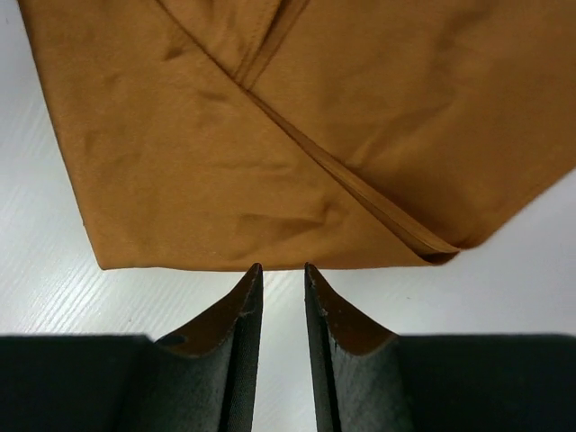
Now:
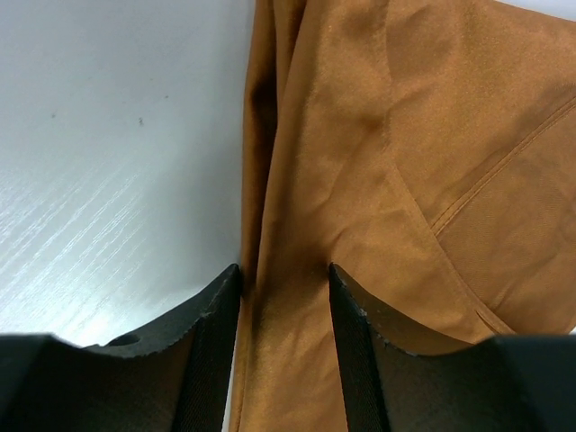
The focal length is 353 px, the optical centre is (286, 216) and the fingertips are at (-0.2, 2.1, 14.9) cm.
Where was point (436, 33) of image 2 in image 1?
out of view
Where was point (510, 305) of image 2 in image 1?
[381, 165]
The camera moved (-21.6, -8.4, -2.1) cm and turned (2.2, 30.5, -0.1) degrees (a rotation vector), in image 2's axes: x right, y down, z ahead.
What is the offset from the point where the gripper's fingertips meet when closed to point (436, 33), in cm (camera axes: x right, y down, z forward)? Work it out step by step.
Match in image 1: out of view, so can't triangulate
Depth ≈ 14.3 cm
Right of the camera ≈ 6.2 cm
Down from the camera ≈ -7.5 cm
From the fingertips = (right, down, depth) - fingertips = (6.2, -7.5, 14.3) - (-0.2, 2.1, 14.9) = (6.4, -9.6, -0.6) cm
If I closed now, would that point be between the fingertips? no
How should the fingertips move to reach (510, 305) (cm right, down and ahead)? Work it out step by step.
Match in image 1: (381, 165)
Lens distortion: small
Without the rotation = (381, 165) rotated by (-2.2, -30.5, 0.1) degrees = (189, 179)
Parallax in x = 189 - 510 = -321 px
Pixels from centre = 189 - 286 = -97 px
Depth = (focal length × move right - pixels from centre × move ahead) / parallax = (353 × (-21.6) - (-97) × (-2.1)) / (-321) = (-7624.8 - 203.7) / (-321) = -7828.5 / (-321) = 24.4 cm
Right of the camera ≈ 15.7 cm
Down from the camera ≈ 6.2 cm
From the fingertips = (right, down, depth) - fingertips = (15.7, 6.2, 24.4) - (-0.2, 2.1, 14.9) = (15.9, 4.1, 9.5) cm
If I closed now, would that point be between the fingertips? no
